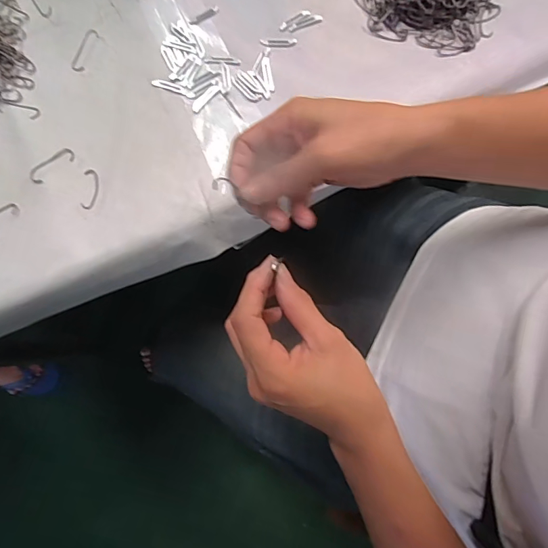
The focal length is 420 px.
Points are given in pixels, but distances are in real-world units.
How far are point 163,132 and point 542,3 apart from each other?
404 millimetres

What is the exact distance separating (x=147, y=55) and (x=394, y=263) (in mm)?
324

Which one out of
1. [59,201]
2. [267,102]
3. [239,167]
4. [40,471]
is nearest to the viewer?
[239,167]

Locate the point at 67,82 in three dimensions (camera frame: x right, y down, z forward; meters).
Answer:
(-0.200, -0.186, 0.379)

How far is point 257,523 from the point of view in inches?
43.87

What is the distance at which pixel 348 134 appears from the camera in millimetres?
247

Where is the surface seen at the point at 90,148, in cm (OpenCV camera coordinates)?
(-17.2, -11.8, 37.1)

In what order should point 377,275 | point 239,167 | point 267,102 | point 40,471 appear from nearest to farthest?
point 239,167, point 267,102, point 377,275, point 40,471

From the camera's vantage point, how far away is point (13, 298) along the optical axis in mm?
341

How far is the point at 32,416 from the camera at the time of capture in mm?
1301

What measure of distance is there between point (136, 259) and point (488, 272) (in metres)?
0.295

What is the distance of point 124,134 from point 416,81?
0.290 m

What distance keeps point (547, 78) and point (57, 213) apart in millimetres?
488

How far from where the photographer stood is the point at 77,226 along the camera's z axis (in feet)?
1.169

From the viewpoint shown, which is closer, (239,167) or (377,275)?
(239,167)

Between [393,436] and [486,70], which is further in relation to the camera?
[486,70]

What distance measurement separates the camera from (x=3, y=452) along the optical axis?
123.4cm

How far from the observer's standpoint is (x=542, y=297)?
0.990ft

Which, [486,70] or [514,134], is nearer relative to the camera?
[514,134]

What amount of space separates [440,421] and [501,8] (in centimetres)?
40.2

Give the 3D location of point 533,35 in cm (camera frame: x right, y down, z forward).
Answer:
(25.7, -24.0, 43.9)

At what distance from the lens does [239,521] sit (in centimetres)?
111.3

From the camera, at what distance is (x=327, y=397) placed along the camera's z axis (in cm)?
25.7
